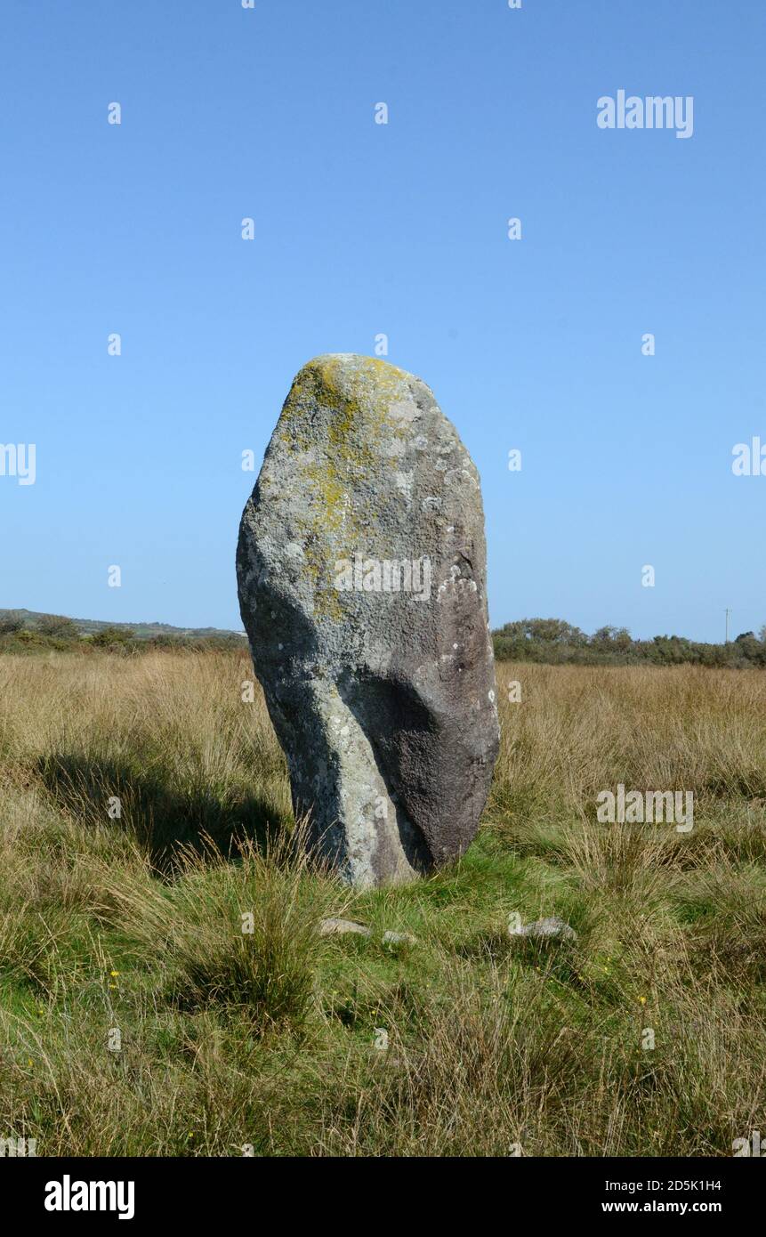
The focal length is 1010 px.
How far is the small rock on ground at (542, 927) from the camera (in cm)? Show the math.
Edge pixels: (507, 930), (575, 933)
Actual size ≈ 28.2 cm
Size in the image = sqrt((575 - 507)^2 + (933 - 930)^2) = 68 px
Distance from the camera = focal length * actual size / size in the image = 1010 * 28.2 / 68 = 418.9 cm
